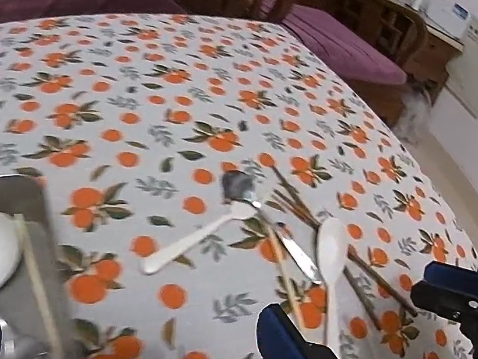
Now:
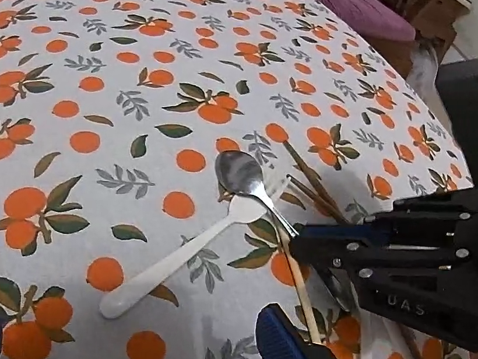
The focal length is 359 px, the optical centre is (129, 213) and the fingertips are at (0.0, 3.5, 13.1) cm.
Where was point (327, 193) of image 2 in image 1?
[303, 203]
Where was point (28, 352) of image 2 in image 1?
[90, 295]
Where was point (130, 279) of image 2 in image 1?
[161, 250]
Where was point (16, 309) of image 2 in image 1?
[81, 266]
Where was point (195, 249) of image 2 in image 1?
[205, 234]
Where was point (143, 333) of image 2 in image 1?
[170, 285]
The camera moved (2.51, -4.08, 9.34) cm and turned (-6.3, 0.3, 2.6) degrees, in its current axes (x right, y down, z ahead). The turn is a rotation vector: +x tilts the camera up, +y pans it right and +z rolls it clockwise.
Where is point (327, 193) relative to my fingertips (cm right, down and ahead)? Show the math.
Same point in image 1: (303, 203)
Lens distortion: large, but it mostly cancels out here
With the camera's turn undone = (303, 203) rotated by (6.3, -0.3, -2.6) degrees = (301, 155)
Disparity in y = 155 - 193 = -38 px
Pixels from centre = 155 - 213 = -58 px
Depth = (focal length * move down - pixels from centre * move ahead) / disparity = (359 * (-4.08) - (-58) * 9.34) / (-38) = (-1464.72 - (-541.72)) / (-38) = -923 / (-38) = 24.3 cm
Right of the camera ~ 15.0 cm
Down from the camera ~ -1.5 cm
From the fingertips = (right, down, depth) - fingertips = (15.0, -1.5, 24.3) - (0.0, 3.5, 13.1) = (15.0, -5.0, 11.2) cm
Between the fingers? no
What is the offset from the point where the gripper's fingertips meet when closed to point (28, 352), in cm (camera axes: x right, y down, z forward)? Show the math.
Same point in image 1: (90, 295)
Lens distortion: too large to triangulate
Estimated depth ~ 17.7 cm
Right of the camera ~ -5.4 cm
Down from the camera ~ 7.4 cm
From the fingertips = (right, down, depth) - fingertips = (-5.4, 7.4, 17.7) - (0.0, 3.5, 13.1) = (-5.4, 3.9, 4.6) cm
Between the fingers? no
